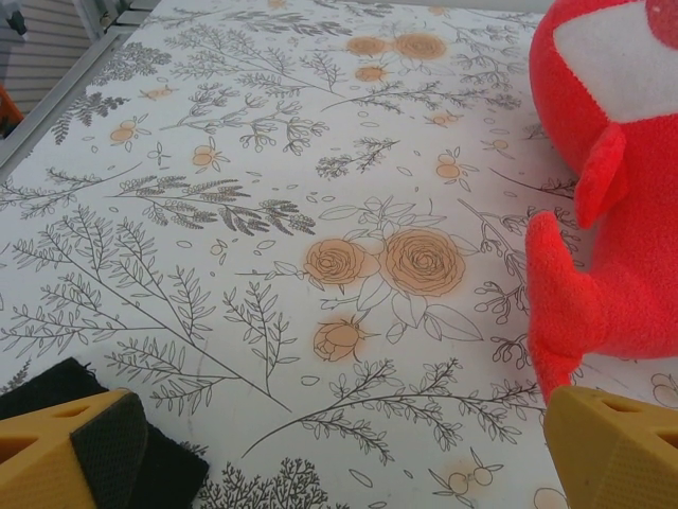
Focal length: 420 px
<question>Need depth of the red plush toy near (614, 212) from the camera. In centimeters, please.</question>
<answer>16.8 cm.</answer>
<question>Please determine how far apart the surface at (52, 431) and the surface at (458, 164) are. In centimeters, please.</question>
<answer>22.0 cm.</answer>
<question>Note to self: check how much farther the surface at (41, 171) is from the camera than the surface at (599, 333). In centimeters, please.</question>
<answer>9.6 cm.</answer>
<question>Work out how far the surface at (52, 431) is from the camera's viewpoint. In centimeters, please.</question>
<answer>7.2 cm.</answer>
